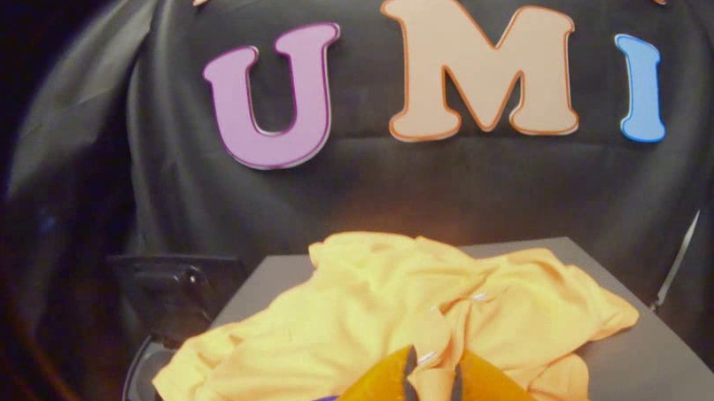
distance camera to the grey table seen at (661, 373) ... 7 centimetres.
distance camera to the spot at (676, 188) ... 37 centimetres.
distance camera to the spot at (631, 121) ... 35 centimetres.
distance camera to the spot at (463, 82) ... 40 centimetres.
